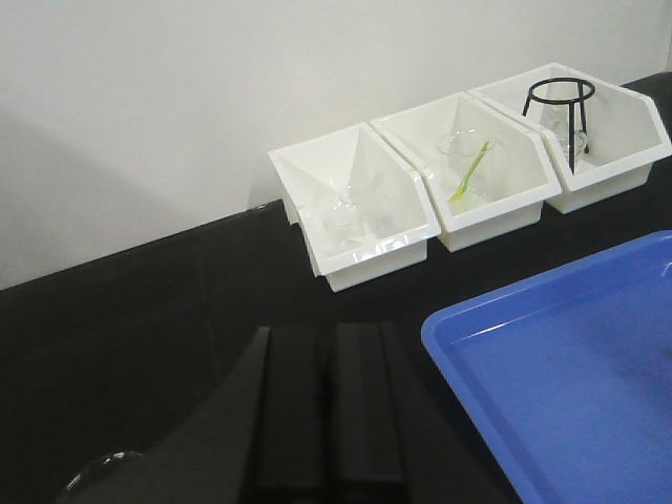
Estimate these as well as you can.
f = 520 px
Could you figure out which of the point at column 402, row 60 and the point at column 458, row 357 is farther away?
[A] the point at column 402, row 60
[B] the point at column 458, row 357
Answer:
[A]
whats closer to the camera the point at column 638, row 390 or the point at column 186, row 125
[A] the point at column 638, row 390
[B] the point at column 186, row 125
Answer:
[A]
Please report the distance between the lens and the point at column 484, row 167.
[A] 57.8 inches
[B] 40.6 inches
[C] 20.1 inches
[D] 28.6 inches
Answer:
[D]
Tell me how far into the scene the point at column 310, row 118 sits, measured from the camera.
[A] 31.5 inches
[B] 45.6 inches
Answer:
[A]
